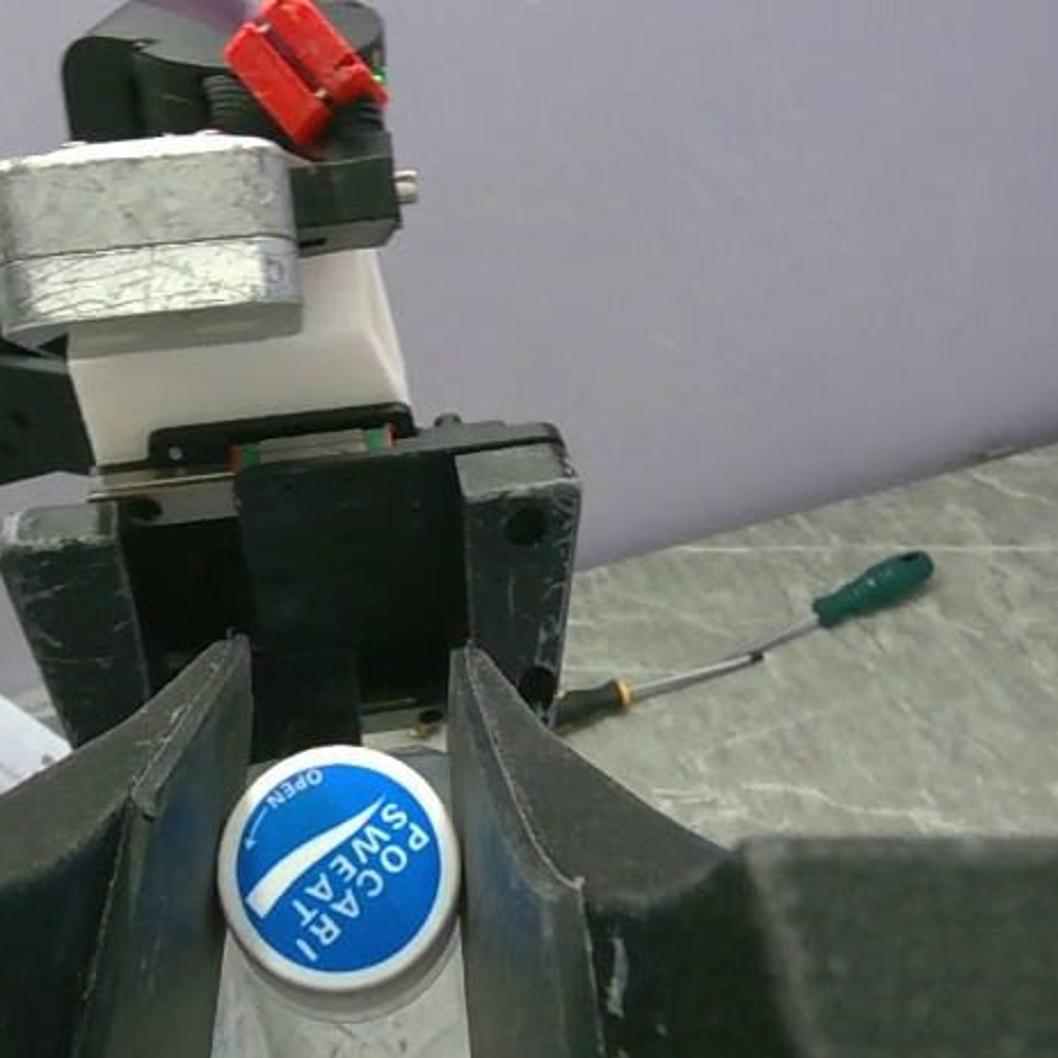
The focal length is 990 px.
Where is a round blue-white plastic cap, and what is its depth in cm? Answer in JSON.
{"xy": [339, 839], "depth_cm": 11.7}
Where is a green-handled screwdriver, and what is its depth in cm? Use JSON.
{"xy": [892, 581], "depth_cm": 68.3}
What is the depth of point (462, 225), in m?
0.639
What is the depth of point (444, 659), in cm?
21.3
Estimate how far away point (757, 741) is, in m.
0.643
